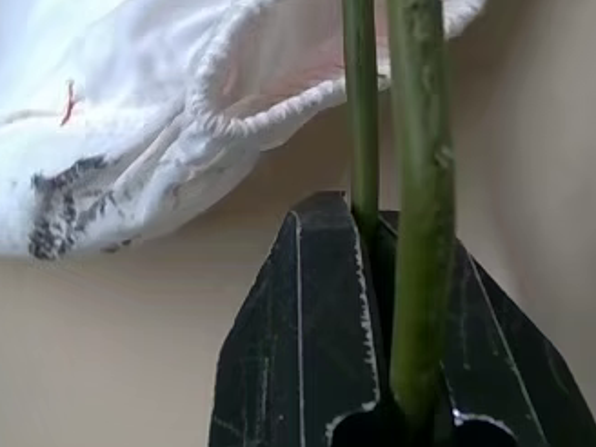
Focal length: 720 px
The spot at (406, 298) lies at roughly 61 millimetres from the camera.
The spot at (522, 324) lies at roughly 68 millimetres from the camera.
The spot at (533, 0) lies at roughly 127 millimetres from the camera.
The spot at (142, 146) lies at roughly 139 millimetres from the camera.
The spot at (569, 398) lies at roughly 61 millimetres from the camera.
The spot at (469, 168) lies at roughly 133 millimetres from the camera.
